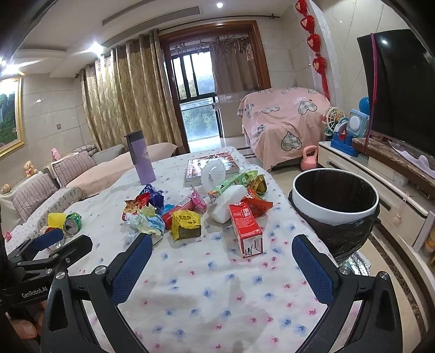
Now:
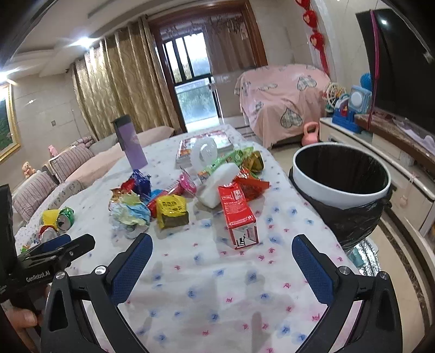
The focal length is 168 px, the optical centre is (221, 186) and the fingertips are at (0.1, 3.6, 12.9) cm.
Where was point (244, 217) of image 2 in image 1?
[253, 230]
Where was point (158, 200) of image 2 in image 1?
[173, 214]
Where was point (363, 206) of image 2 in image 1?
[352, 222]
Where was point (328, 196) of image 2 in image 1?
[322, 215]
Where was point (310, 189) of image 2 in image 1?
[306, 209]
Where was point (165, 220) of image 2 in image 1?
[179, 232]
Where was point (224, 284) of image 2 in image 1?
[235, 286]
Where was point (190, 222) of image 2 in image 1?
[202, 235]
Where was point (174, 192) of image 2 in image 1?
[187, 207]
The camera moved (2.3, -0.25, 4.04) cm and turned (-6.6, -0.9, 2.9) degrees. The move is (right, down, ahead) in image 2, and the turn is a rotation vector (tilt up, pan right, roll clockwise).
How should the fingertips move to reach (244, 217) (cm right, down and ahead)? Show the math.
In image 1: (253, 230)
Lens distortion: small
Without the rotation = (253, 230) rotated by (6.6, 0.9, -2.9) degrees = (257, 208)
Shift in x = 257 - 244 = 13 px
Pixels from centre = 257 - 221 = 36 px
Depth = (focal length · move right - pixels from centre · move ahead) / shift = (168 · 2.3 - 36 · 4.04) / 13 = (386.4 - 145.44) / 13 = 240.96 / 13 = 18.5 cm
Right of the camera ≈ 2.7 cm
Down from the camera ≈ 3.5 cm
From the fingertips = (right, down, depth) - fingertips = (2.7, 3.5, 18.5) - (0.1, 3.6, 12.9) = (2.6, -0.1, 5.6) cm
If I closed now, would that point be between the fingertips? no
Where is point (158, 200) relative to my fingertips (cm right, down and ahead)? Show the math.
In image 1: (173, 214)
Lens distortion: too large to triangulate
Estimated depth ≈ 25.0 cm
Right of the camera ≈ -9.9 cm
Down from the camera ≈ 2.2 cm
From the fingertips = (right, down, depth) - fingertips = (-9.9, 2.2, 25.0) - (0.1, 3.6, 12.9) = (-10.0, -1.4, 12.1) cm
If I closed now, would that point be between the fingertips? no
